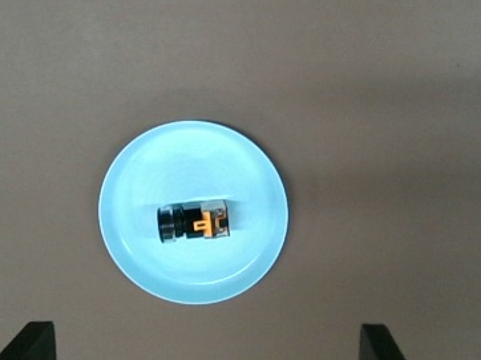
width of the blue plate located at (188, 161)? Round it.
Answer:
Approximately 0.18 m.
